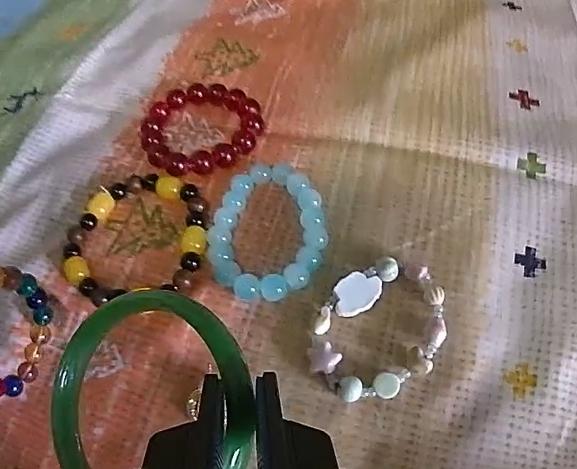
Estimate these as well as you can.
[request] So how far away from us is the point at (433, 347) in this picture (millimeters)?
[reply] 191 mm
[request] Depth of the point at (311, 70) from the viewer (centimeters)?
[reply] 29.1 cm
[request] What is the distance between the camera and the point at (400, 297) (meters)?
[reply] 0.209 m
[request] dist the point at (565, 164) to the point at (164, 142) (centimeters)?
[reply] 22.5 cm
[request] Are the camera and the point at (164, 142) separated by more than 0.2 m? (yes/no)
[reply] yes
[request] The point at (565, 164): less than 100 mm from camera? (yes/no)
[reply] no
